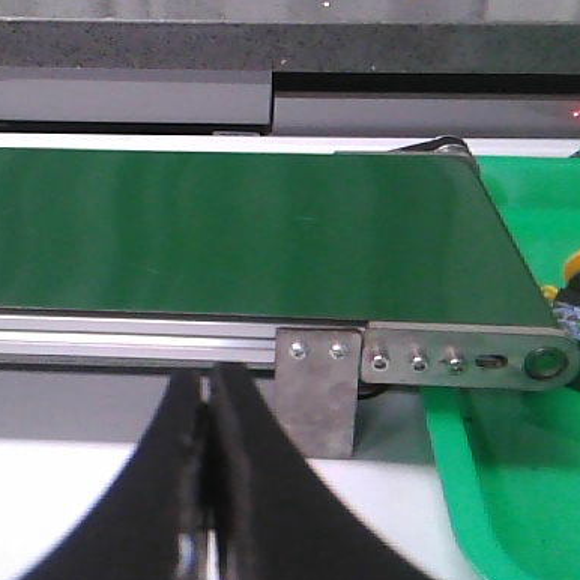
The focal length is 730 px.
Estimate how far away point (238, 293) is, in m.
0.306
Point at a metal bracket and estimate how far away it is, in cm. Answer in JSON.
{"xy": [316, 358], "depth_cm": 29.3}
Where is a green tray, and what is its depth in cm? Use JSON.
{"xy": [565, 486], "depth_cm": 30.0}
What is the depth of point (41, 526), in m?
0.297
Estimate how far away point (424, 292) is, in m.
0.304
